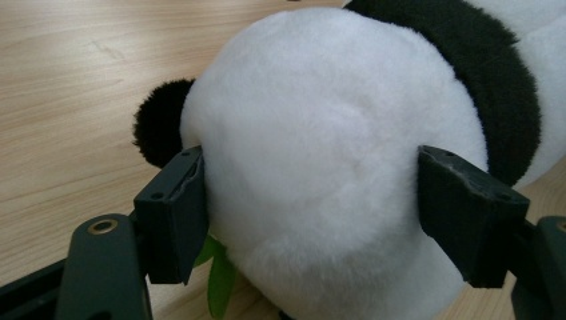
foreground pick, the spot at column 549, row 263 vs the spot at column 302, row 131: spot at column 549, row 263
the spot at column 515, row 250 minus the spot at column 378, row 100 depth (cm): -3.4
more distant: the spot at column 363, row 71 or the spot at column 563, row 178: spot at column 563, row 178
